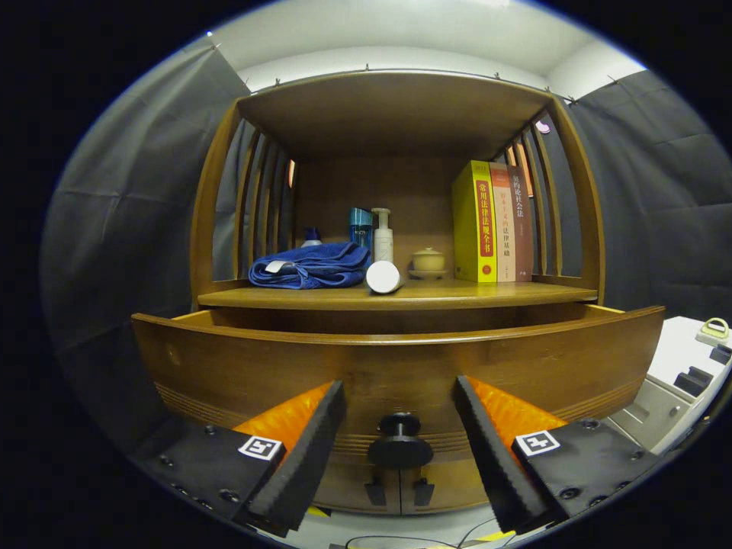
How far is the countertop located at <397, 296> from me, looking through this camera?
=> about 28.8cm
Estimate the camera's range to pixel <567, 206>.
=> about 91.1cm
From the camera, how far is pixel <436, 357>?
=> about 14.0cm
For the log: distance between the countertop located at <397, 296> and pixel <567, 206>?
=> about 122.8cm
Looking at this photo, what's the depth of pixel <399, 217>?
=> about 65.5cm
